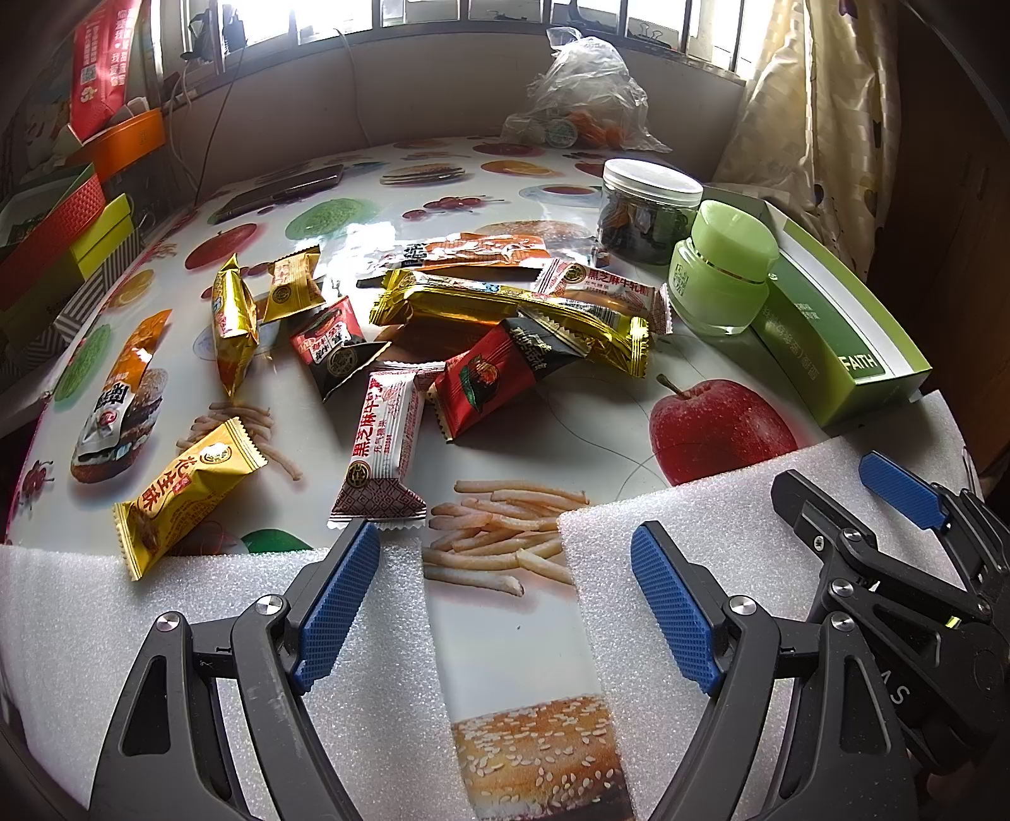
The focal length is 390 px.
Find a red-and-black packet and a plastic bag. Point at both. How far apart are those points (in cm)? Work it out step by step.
Red-and-black packet: pixel (524, 348), depth ≈ 14.4 cm
Plastic bag: pixel (587, 103), depth ≈ 39.3 cm
Offset in the image plane ≈ 43.0 cm
Depth offset = 39.3 - 14.4 = 24.9 cm
Distance = √(offset in the image plane² + depth offset²) = √(43.0² + 24.9²) = 49.7 cm
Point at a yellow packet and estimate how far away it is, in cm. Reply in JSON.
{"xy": [197, 477], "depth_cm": 11.5}
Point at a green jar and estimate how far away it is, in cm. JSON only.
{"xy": [720, 269], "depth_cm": 16.3}
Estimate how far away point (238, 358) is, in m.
0.153
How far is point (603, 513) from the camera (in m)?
0.128
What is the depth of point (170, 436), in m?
0.145
